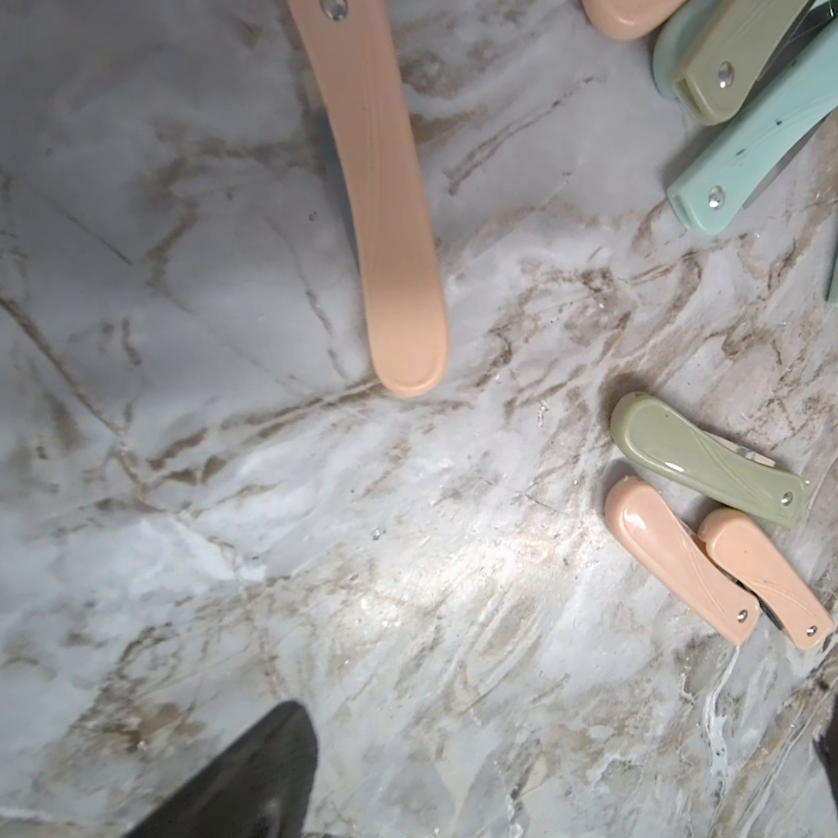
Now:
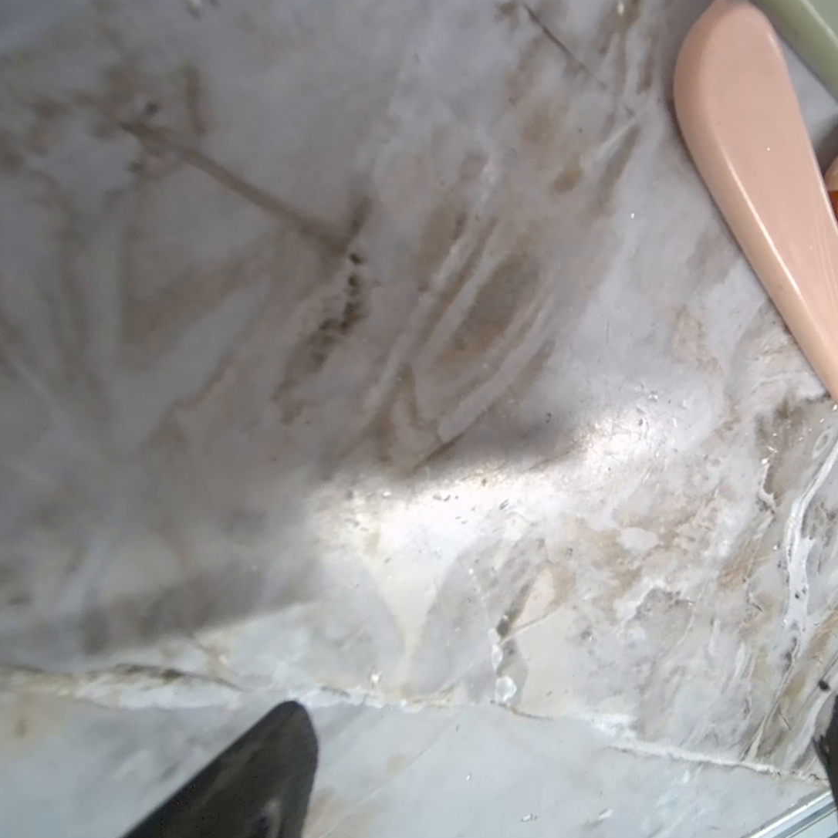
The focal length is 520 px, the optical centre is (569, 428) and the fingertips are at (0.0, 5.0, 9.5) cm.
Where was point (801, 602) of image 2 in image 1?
[722, 757]
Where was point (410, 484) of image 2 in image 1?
[462, 720]
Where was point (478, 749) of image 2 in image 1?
out of view
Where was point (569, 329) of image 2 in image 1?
[551, 626]
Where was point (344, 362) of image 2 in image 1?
[430, 665]
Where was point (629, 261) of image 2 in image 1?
[585, 587]
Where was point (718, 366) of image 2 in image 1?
[645, 628]
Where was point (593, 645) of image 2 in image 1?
[573, 799]
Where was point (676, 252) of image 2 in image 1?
[613, 577]
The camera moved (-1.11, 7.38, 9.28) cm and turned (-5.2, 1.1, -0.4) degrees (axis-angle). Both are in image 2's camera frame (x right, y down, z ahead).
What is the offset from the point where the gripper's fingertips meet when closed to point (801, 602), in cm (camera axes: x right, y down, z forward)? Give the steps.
In image 1: (722, 757)
Lens distortion: small
Corrected for the turn = (722, 757) rotated by (5.2, -1.1, 0.4) degrees = (702, 694)
Shift in x = 702 - 801 = -99 px
Pixels from centre = 702 - 569 = 133 px
Depth = (focal length · move right - pixels from centre · move ahead) / shift = (520 · (-1.11) - 133 · 9.28) / (-99) = (-577.2 - 1234.24) / (-99) = -1811.44 / (-99) = 18.3 cm
Right of the camera ≈ 8.2 cm
Down from the camera ≈ 5.7 cm
From the fingertips = (right, down, depth) - fingertips = (8.2, 5.7, 18.3) - (0.0, 5.0, 9.5) = (8.2, 0.7, 8.8) cm
Between the fingers? no
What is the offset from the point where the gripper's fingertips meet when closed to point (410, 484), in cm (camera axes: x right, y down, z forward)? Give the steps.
In image 1: (462, 720)
Lens distortion: small, but non-square pixels can throw off triangulation
Depth by eye ≈ 11.2 cm
Right of the camera = (x - centre x) · depth / focal length = (410 - 569) · 11.2 / 520 = -3.4 cm
Down from the camera = (y - centre y) · depth / focal length = (484 - 428) · 11.2 / 520 = 1.2 cm
From the fingertips = (right, down, depth) - fingertips = (-3.4, 1.2, 11.2) - (0.0, 5.0, 9.5) = (-3.4, -3.8, 1.7) cm
Between the fingers? no
